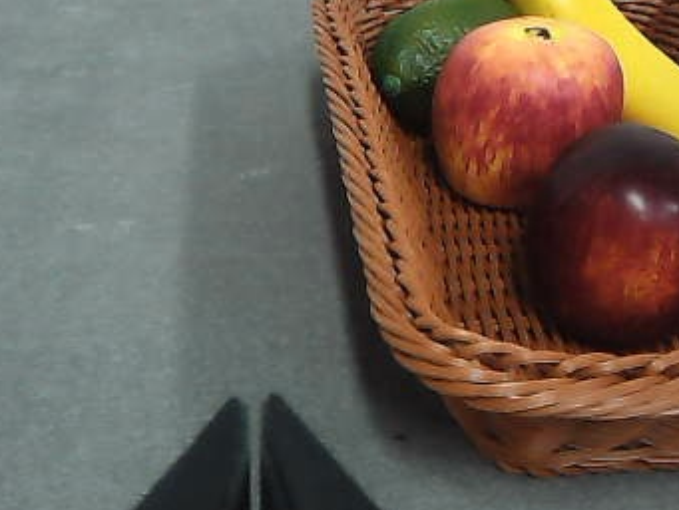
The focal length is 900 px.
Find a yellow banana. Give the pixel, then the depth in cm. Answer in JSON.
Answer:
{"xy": [638, 66], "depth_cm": 37.6}

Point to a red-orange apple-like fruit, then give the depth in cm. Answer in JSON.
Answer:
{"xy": [524, 106], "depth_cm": 32.8}

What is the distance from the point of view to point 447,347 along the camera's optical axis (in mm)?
226

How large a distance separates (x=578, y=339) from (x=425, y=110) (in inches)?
5.28

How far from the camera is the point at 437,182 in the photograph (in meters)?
0.380

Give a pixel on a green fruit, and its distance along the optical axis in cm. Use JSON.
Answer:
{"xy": [431, 46], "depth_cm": 38.7}

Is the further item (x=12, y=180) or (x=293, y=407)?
(x=12, y=180)

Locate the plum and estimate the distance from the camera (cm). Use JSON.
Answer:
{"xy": [626, 232], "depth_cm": 27.3}

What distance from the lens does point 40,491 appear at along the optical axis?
25.8 cm

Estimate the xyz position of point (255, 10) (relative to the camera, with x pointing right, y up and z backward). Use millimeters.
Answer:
(-53, 156, -570)

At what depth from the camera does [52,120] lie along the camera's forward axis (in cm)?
44.2

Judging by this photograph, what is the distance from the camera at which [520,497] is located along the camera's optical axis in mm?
266

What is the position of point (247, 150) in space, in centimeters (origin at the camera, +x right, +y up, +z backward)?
(-4.3, 4.9, -42.2)

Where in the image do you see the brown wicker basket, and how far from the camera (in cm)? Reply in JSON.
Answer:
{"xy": [482, 347], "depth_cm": 22.4}

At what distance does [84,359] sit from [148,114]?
0.181 m

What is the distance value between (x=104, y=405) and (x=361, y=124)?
0.421ft

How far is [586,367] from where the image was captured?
8.83 inches

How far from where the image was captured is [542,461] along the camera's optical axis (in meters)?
0.262

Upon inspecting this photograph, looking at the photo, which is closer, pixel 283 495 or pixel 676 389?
pixel 283 495

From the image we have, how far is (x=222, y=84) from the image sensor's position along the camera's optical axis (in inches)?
18.85

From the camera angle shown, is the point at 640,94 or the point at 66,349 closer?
the point at 66,349

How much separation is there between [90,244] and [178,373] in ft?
0.282
